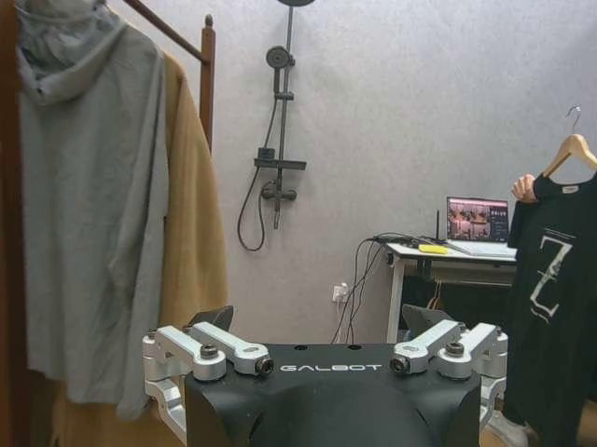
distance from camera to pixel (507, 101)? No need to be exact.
Looks like 7 feet.
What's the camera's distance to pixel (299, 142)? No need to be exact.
Its depth is about 7 feet.
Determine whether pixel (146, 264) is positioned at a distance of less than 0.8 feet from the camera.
No.
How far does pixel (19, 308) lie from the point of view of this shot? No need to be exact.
Around 2 feet.
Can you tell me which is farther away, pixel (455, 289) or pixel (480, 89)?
pixel (480, 89)
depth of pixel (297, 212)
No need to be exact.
7 feet from the camera.
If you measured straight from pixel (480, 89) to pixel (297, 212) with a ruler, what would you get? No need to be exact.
4 feet
